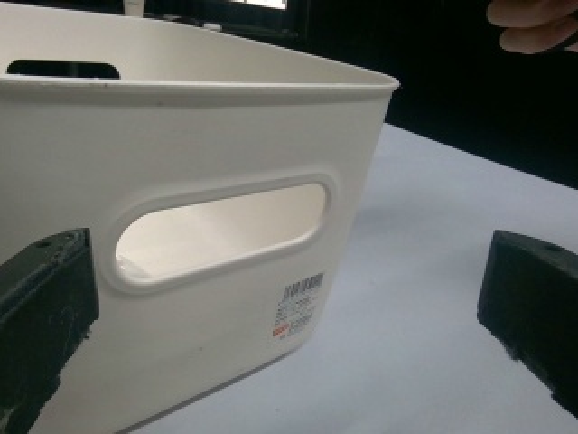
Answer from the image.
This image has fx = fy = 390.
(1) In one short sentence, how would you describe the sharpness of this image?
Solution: The image is somewhat soft and grainy, with fine print too blurry to read.
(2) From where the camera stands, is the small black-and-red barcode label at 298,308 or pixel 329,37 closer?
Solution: The small black-and-red barcode label at 298,308
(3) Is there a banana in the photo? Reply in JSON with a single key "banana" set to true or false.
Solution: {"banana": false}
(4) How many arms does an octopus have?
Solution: Eight
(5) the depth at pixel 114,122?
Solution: 99 millimetres
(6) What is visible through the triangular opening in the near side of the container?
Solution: The opening is a rounded oblong, not triangular; the container's pale interior shows through it.
